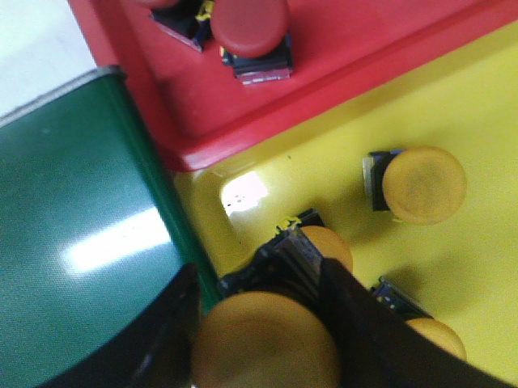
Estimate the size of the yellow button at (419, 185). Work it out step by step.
Physical size ≈ 3.7 cm
Edges: (383, 185), (466, 185)
Size in pixels = 466 − 383 = 83 px
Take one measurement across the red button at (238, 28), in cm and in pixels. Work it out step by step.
Physical size ≈ 3.7 cm
Edges: (211, 28), (287, 28)
Size in pixels = 287 − 211 = 76 px
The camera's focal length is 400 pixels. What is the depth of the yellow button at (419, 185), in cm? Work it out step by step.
Depth = focal length × physical size ÷ size in pixels = 400 × 3.7 ÷ 83 = 17.8 cm
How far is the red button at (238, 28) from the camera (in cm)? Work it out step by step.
Depth = focal length × physical size ÷ size in pixels = 400 × 3.7 ÷ 76 = 19.5 cm
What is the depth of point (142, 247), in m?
0.20
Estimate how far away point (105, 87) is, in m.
0.20
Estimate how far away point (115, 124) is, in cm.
20.4
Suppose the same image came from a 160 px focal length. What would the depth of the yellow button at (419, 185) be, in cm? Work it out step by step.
Depth = focal length × physical size ÷ size in pixels = 160 × 3.7 ÷ 83 = 7.1 cm
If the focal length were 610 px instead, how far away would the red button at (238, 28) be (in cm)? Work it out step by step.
Depth = focal length × physical size ÷ size in pixels = 610 × 3.7 ÷ 76 = 29.7 cm
